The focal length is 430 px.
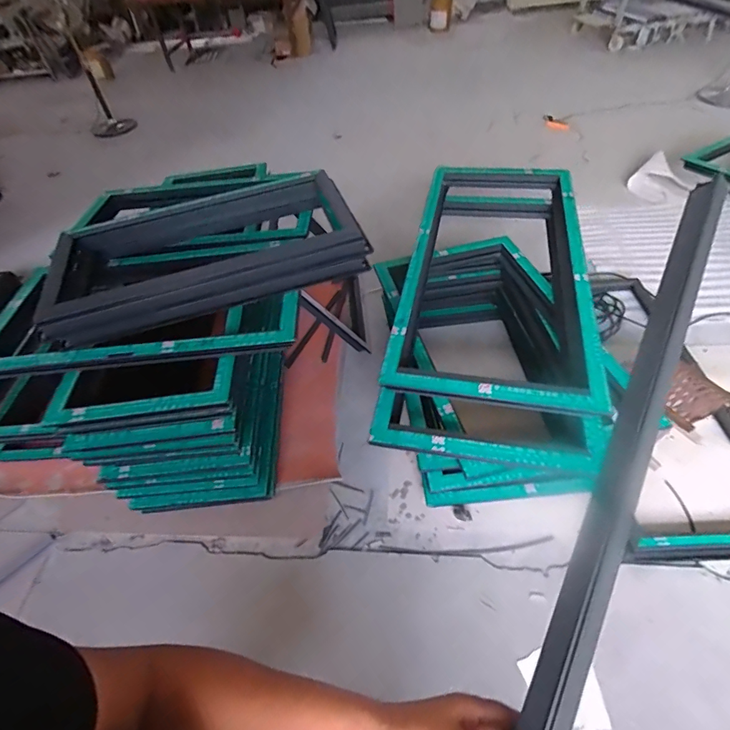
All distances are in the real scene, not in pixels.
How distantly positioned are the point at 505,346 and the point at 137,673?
2.006 meters

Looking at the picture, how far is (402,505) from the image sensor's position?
4.992 feet

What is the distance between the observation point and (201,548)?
148.0 centimetres

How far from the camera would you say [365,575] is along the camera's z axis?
142.3 centimetres

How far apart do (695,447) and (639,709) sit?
3.028 ft

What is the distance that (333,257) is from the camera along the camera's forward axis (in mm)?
1173

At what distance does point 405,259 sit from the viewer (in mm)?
1651

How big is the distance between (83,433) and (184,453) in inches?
10.37

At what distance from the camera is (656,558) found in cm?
131.3

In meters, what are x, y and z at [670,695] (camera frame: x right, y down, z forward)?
(0.805, 0.871, 1.122)

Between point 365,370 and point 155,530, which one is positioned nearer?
point 155,530

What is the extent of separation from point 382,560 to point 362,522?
0.140 m

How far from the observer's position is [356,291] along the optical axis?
7.258ft

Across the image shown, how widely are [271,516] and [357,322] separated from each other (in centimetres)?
101.2

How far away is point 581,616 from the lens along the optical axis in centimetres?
33.6

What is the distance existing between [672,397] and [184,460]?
1.589 metres

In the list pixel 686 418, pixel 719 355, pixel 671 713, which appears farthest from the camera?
pixel 719 355

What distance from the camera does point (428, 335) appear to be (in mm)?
2084

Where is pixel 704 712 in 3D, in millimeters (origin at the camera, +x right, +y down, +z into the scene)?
(874, 895, 1095)

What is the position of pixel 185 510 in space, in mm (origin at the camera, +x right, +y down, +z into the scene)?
(-636, 514, 1508)

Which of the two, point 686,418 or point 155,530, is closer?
point 686,418

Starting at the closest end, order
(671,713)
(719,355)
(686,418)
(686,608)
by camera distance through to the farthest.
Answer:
(671,713), (686,608), (686,418), (719,355)

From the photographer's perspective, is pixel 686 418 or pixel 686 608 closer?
pixel 686 608
